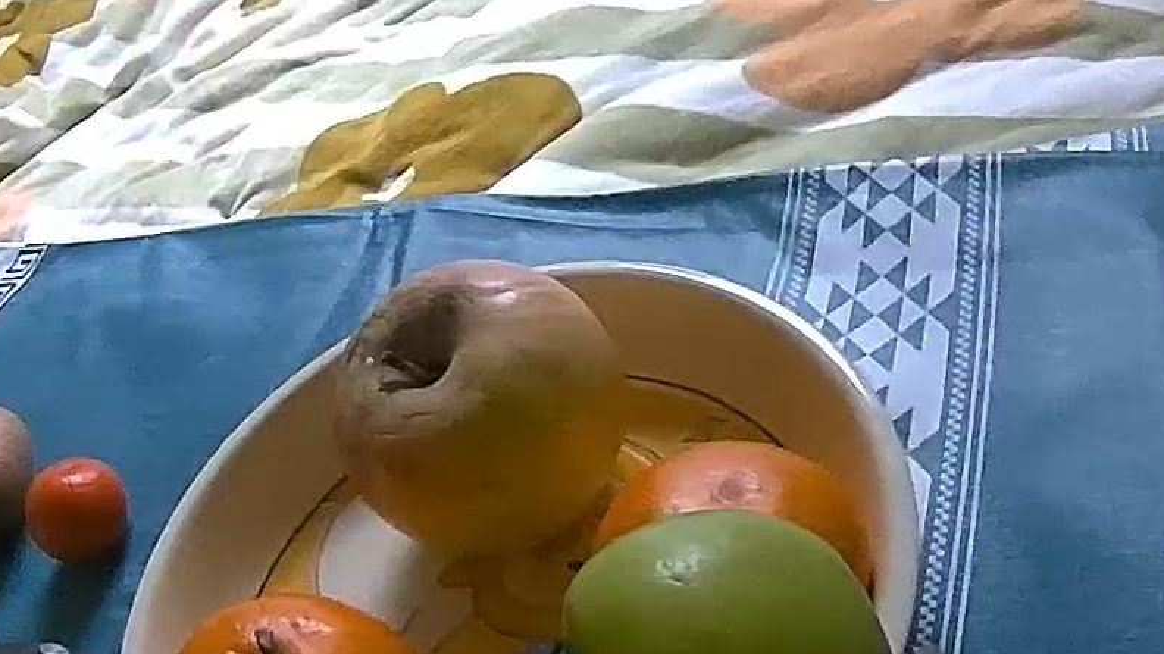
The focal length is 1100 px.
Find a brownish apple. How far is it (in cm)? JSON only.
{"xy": [479, 384], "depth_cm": 24.1}
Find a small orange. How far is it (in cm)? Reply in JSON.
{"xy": [750, 476], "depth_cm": 22.8}
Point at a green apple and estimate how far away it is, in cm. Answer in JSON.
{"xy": [725, 642], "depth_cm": 13.0}
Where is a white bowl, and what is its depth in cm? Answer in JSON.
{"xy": [716, 357], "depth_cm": 29.3}
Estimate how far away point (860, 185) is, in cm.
35.1
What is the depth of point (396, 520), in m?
0.26
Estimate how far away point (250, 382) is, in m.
0.37
